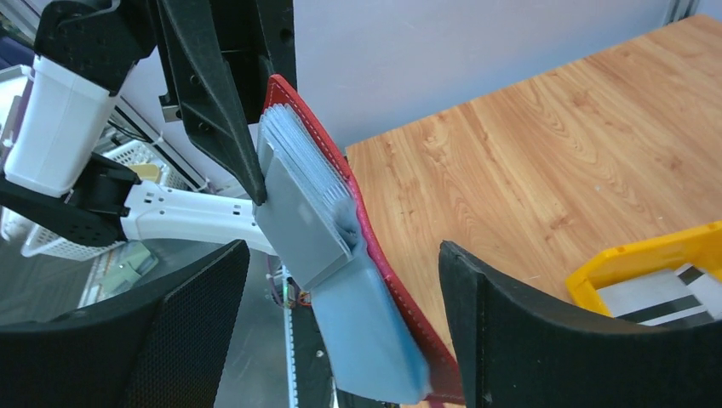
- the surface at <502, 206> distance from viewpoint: 56.3 cm
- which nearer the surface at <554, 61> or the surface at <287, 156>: the surface at <287, 156>
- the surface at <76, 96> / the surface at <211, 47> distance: 20.4 cm
